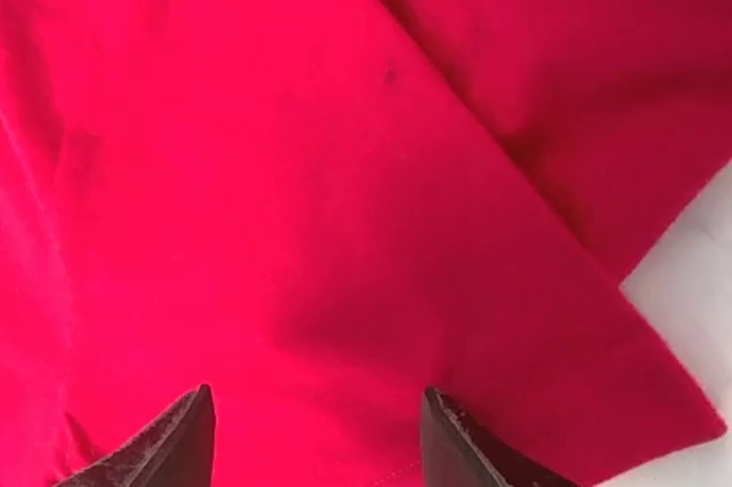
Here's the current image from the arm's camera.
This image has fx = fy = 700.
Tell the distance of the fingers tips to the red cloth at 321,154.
Approx. 55 mm.
